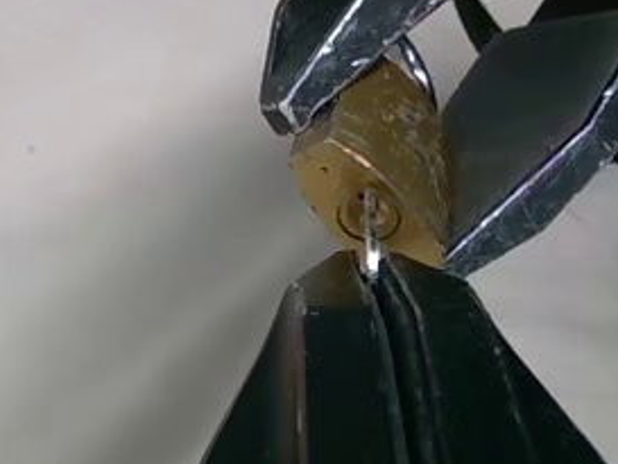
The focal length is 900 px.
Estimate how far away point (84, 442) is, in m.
0.213
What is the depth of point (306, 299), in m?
0.081
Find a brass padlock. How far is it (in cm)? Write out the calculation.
Pixel: (374, 143)
Endpoints: (330, 104), (447, 240)
Size in the image = √((447 - 330)² + (240 - 104)²) = 179 px
Physical size ≈ 2.2 cm
Distance from the camera = focal length × physical size / size in the image = 900 × 2.2 / 179 = 11.1 cm
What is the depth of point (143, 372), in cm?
23.3
